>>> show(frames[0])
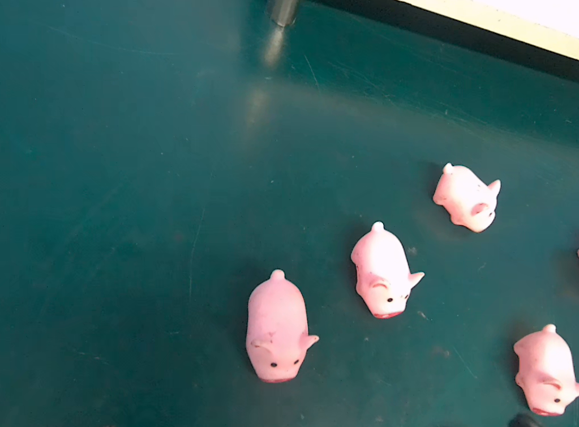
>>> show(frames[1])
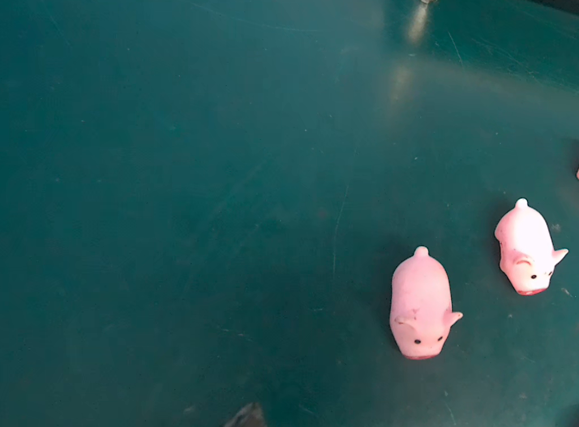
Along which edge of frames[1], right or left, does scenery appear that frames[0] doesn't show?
left
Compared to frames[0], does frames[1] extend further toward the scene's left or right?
left
